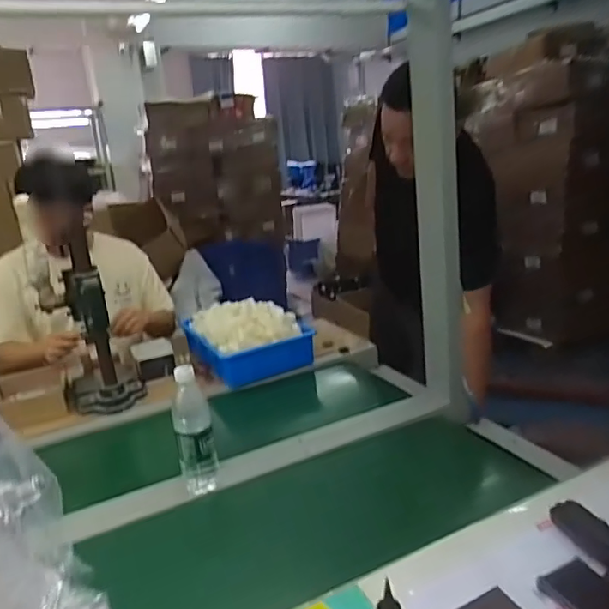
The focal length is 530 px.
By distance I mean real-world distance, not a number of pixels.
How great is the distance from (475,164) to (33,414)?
130.6 centimetres

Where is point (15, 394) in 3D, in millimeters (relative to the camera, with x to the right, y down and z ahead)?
(-768, 241, 1417)

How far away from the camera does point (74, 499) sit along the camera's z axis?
4.975ft

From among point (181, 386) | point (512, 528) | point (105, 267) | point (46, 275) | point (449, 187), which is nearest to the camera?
point (512, 528)

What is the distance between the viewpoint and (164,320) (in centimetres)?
169.9

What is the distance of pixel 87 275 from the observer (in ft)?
4.011

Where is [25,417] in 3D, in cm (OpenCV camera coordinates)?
(-68.6, 27.7, 131.0)

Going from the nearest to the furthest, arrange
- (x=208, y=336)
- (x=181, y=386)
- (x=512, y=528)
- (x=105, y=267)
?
(x=512, y=528) → (x=181, y=386) → (x=208, y=336) → (x=105, y=267)

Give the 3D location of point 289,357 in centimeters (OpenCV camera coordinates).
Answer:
(-4.0, 14.0, 141.2)

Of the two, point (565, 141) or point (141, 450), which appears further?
point (565, 141)

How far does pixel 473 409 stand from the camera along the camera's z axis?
116.6 centimetres

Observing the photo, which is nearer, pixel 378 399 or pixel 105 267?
pixel 378 399

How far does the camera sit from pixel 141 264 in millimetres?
1727

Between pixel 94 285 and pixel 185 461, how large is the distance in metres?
0.510

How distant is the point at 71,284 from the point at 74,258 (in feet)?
0.204

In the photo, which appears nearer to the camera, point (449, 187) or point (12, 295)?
point (449, 187)

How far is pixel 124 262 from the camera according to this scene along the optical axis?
5.517 ft

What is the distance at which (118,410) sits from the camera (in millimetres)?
1275

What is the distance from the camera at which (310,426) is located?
1.496 meters

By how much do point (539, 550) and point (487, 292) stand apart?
0.767 m

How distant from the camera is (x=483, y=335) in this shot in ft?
4.486

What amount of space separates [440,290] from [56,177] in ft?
3.165

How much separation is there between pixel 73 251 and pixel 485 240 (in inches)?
44.55
